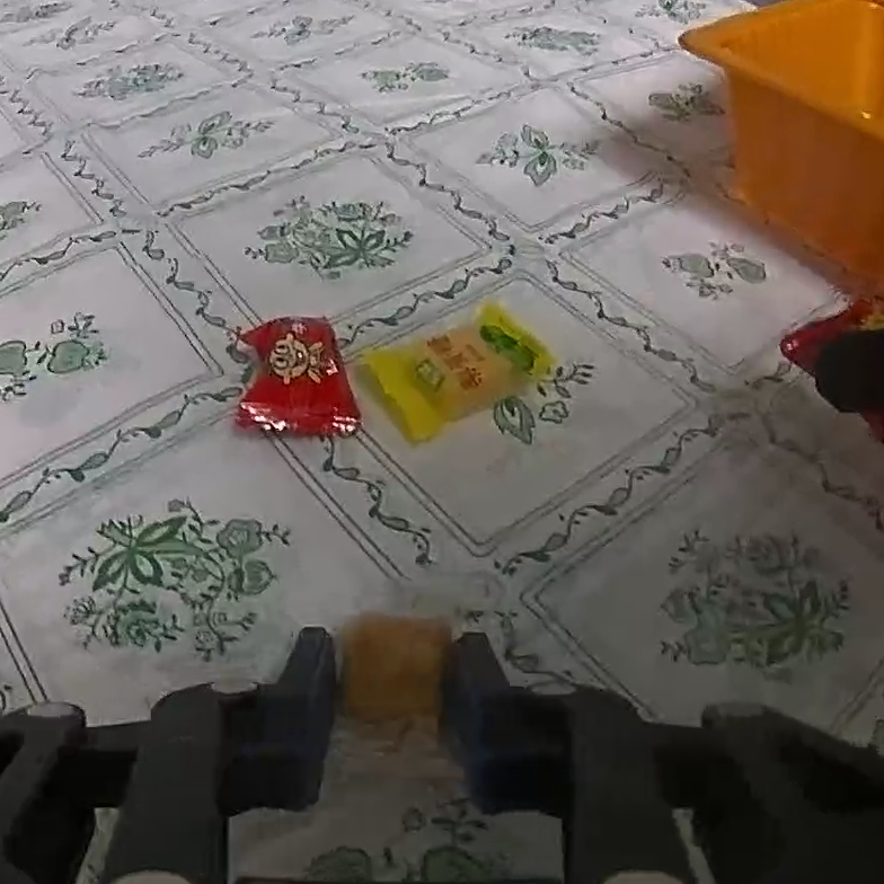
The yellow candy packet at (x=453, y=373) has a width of 24 mm.
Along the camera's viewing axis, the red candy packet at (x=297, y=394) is 217 mm out.
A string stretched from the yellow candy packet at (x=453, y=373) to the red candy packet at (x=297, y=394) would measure 41 mm.
